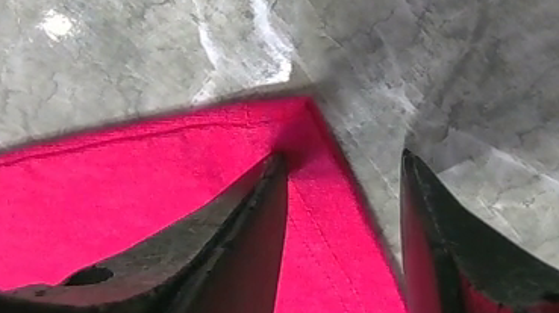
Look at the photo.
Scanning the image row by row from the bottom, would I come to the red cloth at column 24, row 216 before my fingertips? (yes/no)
Yes.

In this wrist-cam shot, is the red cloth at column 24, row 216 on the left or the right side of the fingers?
The answer is left.

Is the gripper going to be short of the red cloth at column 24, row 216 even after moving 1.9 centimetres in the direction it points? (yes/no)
no

